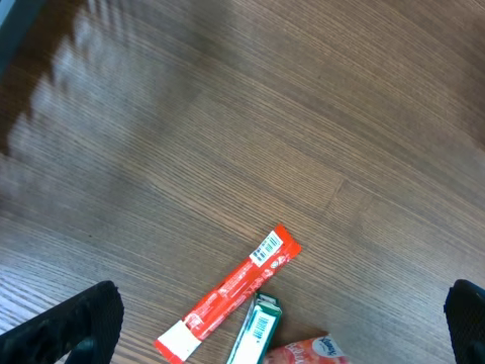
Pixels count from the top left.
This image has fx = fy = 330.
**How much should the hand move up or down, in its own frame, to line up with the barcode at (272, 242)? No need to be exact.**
The gripper should go 5 inches down.

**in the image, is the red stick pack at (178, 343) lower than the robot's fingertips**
Yes.

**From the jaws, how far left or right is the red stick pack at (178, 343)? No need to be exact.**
Roughly 4 inches left.

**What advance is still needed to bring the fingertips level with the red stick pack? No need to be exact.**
Close to 5 inches.

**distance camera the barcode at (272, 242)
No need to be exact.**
It's roughly 12 inches from the lens.

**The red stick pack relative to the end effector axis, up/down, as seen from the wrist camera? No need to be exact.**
It's 7 inches down.

